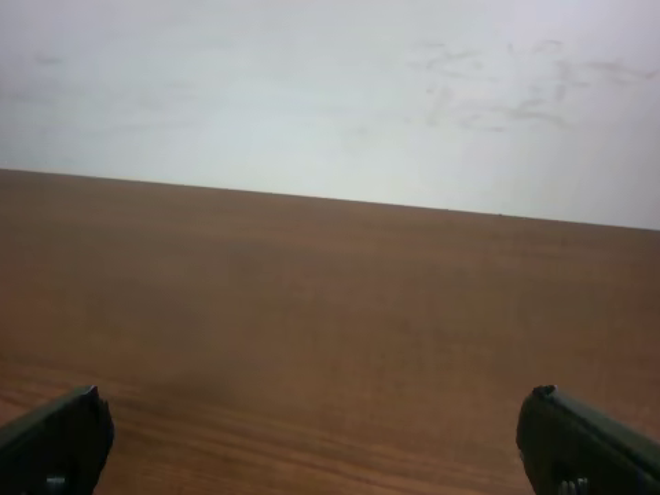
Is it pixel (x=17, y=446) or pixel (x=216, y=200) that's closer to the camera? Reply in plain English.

Pixel (x=17, y=446) is in front.

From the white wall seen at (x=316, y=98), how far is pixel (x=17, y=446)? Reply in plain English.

Looks like 55.6 centimetres.

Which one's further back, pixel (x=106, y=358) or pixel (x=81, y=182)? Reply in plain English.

The farther one is pixel (x=81, y=182).

